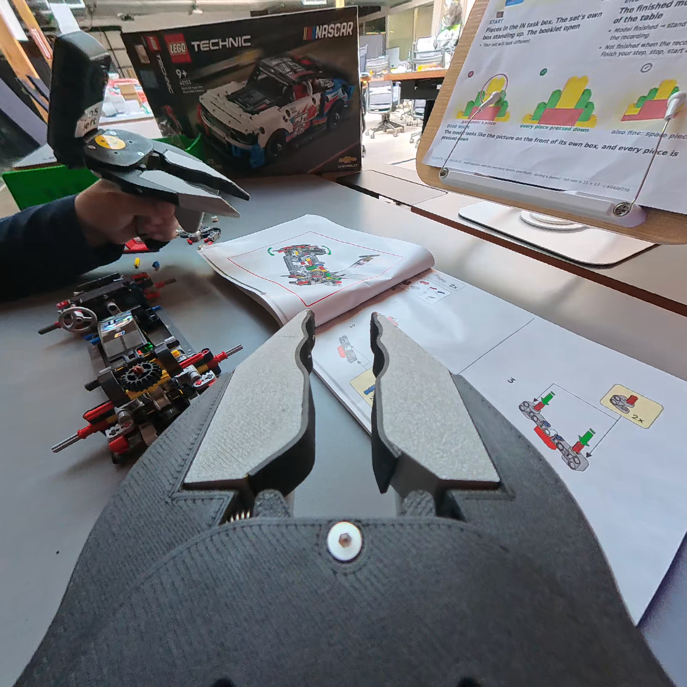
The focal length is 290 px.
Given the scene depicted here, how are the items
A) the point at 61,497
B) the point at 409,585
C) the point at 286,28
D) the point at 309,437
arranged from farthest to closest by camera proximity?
1. the point at 286,28
2. the point at 61,497
3. the point at 309,437
4. the point at 409,585

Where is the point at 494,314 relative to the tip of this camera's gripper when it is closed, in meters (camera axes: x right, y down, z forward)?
(0.142, -0.013, 0.117)

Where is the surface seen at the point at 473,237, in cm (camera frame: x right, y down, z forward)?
(17.7, -14.5, 39.3)

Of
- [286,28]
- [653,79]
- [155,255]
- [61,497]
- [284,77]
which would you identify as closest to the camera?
[61,497]

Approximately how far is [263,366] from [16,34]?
613.1 centimetres

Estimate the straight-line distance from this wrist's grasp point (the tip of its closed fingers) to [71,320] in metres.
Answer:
0.26

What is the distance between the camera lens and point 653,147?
0.783ft

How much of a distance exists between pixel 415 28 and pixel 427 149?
592.5cm

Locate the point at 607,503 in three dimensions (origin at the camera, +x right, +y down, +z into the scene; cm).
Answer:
(14.1, 8.5, 15.4)

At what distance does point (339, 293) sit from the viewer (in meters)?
0.28

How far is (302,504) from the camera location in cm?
16.4

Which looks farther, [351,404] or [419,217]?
[419,217]

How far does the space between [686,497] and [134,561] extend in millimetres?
245

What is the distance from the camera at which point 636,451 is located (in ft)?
0.56

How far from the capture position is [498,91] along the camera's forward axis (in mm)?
325

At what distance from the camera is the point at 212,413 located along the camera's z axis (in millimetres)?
80

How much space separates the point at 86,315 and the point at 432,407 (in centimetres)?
30.9

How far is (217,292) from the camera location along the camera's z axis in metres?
0.34

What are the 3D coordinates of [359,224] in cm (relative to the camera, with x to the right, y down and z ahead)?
(2.4, -18.6, 45.2)

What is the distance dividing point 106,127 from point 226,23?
1.894 feet

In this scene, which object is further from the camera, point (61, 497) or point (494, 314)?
point (494, 314)

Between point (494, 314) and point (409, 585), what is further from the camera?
point (494, 314)

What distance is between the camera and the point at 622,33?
0.25m

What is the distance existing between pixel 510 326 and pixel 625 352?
0.267 ft

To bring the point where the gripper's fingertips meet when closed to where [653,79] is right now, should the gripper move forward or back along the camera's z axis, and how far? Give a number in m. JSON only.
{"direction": "forward", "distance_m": 0.086}

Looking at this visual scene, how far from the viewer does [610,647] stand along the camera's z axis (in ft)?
0.14

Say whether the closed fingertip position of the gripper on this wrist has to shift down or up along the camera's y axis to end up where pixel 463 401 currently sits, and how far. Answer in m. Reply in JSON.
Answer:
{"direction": "down", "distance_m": 0.031}
